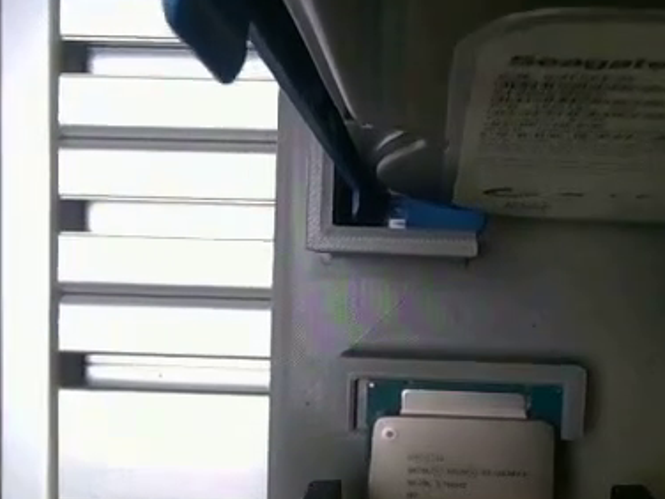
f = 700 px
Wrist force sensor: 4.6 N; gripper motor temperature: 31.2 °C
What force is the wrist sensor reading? The wrist force sensor reads 4.6 N.
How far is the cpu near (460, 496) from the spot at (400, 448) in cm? roughly 2 cm
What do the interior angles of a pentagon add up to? The interior angles of a pentagon add up to 540 degrees.
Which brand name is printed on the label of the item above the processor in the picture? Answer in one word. Seagate
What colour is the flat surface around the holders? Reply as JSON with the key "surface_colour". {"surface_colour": "grey"}
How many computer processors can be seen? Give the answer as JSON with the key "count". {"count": 1}
